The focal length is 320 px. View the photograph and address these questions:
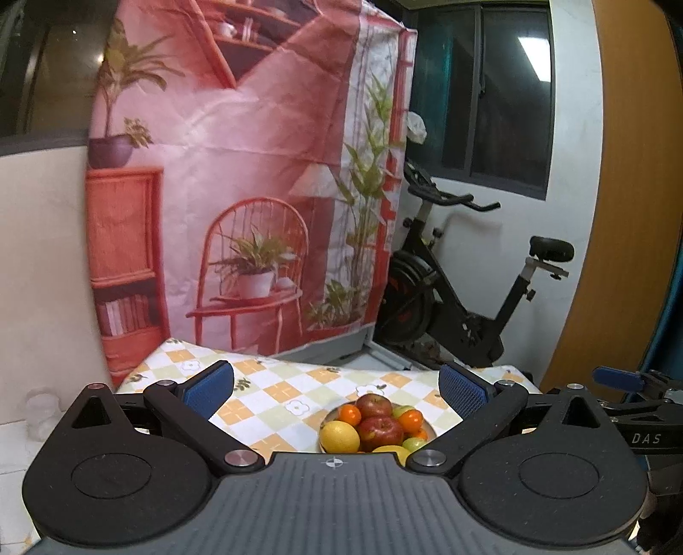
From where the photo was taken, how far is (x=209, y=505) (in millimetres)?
44

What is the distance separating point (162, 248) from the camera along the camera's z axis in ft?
2.551

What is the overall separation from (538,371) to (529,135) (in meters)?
1.228

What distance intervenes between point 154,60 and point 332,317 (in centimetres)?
117.1

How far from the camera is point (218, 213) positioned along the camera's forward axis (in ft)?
2.844

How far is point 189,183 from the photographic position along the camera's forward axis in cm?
77.1

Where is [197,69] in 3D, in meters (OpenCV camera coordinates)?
(-0.372, -0.594, 0.653)

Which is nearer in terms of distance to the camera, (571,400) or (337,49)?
(571,400)

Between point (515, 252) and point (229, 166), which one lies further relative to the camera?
point (515, 252)

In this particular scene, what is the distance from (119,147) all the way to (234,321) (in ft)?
2.159

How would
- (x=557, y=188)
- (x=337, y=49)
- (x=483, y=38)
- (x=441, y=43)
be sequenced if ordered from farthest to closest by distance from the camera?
(x=441, y=43), (x=483, y=38), (x=557, y=188), (x=337, y=49)

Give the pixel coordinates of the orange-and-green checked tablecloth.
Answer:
(273, 395)

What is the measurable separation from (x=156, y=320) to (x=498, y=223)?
5.076 ft

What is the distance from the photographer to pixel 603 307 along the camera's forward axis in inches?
27.62

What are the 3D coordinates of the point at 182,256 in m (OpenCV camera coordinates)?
(-0.431, -0.093, 0.830)

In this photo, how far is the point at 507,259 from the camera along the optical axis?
1.432 metres

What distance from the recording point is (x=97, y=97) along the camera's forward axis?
1.642 feet

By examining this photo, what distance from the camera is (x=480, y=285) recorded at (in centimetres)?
155.6
